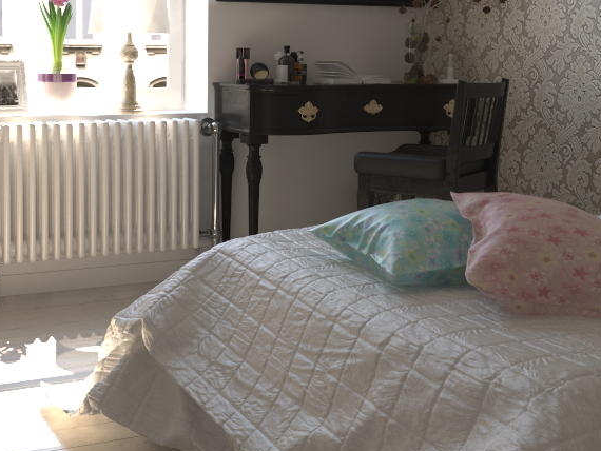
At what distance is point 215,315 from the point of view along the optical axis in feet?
6.91

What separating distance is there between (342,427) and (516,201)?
0.54m

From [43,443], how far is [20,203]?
131 cm

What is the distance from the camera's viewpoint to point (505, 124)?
397 cm

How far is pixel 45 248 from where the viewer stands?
3464 millimetres

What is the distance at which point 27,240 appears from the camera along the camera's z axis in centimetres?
346

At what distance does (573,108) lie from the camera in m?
3.63

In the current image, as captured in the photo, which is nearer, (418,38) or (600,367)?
(600,367)

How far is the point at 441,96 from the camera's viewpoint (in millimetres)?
3910

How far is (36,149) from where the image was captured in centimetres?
347

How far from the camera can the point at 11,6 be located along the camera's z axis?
11.9 feet

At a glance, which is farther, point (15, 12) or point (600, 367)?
point (15, 12)

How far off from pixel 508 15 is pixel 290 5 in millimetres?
909

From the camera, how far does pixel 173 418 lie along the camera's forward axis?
82.4 inches

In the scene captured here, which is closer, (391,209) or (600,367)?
(600,367)

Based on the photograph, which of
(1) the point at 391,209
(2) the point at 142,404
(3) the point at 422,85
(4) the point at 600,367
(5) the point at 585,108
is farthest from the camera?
(3) the point at 422,85

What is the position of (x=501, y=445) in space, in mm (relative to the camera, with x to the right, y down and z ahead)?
(257, 280, 1289)

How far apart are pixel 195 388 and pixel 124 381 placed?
26 cm

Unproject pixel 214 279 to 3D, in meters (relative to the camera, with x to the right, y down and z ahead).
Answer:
(-0.20, 0.12, 2.18)

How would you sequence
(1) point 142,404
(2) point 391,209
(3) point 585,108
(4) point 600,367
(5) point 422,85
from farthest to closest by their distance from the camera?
1. (5) point 422,85
2. (3) point 585,108
3. (1) point 142,404
4. (2) point 391,209
5. (4) point 600,367

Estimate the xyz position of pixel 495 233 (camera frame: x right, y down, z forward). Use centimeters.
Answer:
(35, 1, 172)

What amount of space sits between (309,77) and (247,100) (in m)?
0.51

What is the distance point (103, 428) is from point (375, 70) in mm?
2363
